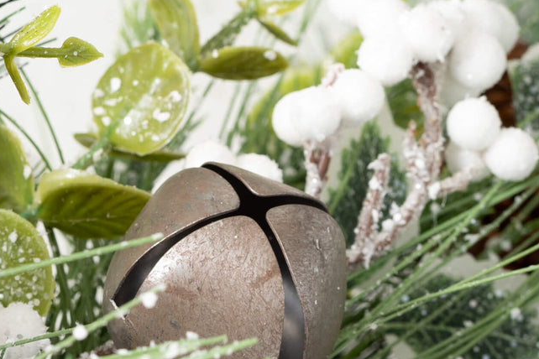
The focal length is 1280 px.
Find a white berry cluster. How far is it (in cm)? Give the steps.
Location: (391, 62)
Edge pixels: (332, 13), (536, 144)
Size in pixels = √((536 - 332)² + (144 - 13)²) = 242 px
Physical size ≈ 4.5 cm
Depth = focal length · physical size / size in pixels = 1280 · 4.5 / 242 = 23.8 cm
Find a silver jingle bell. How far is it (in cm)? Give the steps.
Location: (236, 278)
Edge pixels: (136, 219), (336, 336)
Size in pixels = √((336 - 136)² + (336 - 219)²) = 232 px
Physical size ≈ 3.6 cm
Depth = focal length · physical size / size in pixels = 1280 · 3.6 / 232 = 19.9 cm
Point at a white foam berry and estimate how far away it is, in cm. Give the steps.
Location: (476, 60)
Edge pixels: (475, 30), (478, 93)
Size in pixels = √((478 - 475)² + (93 - 30)²) = 63 px
Physical size ≈ 1.2 cm
Depth = focal length · physical size / size in pixels = 1280 · 1.2 / 63 = 24.4 cm
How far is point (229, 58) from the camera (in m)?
0.244
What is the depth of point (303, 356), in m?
0.197
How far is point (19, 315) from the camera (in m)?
0.209
